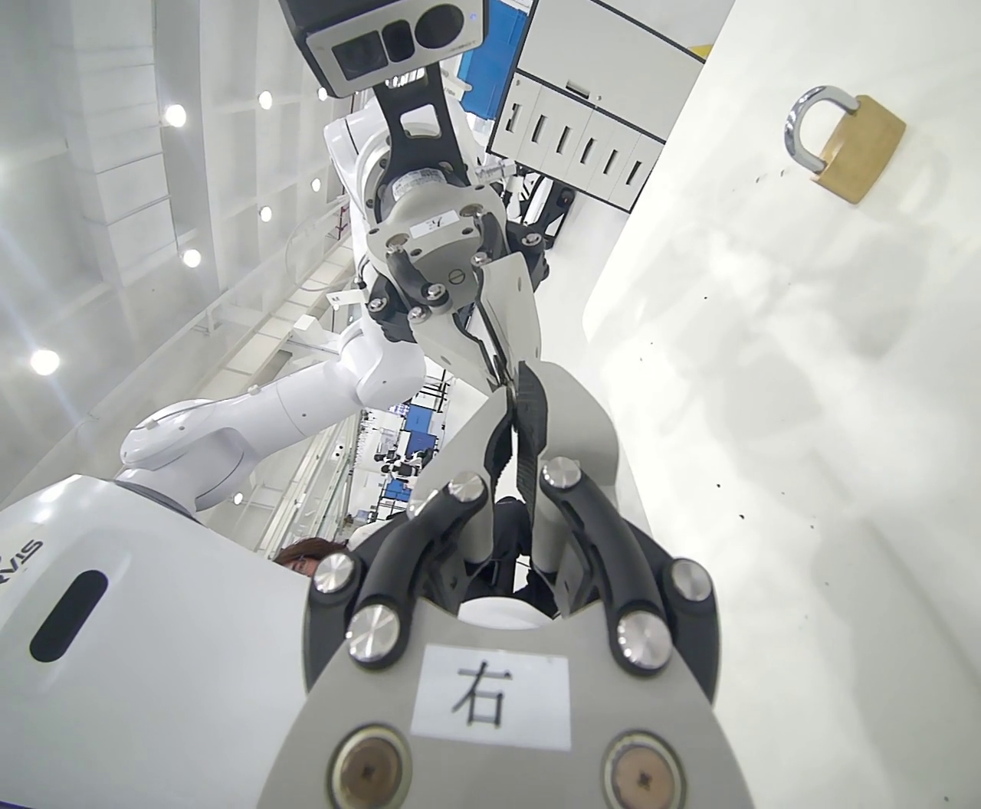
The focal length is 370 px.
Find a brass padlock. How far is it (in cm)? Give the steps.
Pixel: (851, 149)
Edge pixels: (814, 174), (866, 96)
Size in the image = √((866 − 814)² + (174 − 96)²) = 94 px
Real size ≈ 4.1 cm
Depth = focal length × real size / size in the image = 370 × 4.1 / 94 = 16.1 cm
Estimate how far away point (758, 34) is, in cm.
29.0
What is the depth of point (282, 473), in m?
4.94
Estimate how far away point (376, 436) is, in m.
5.28
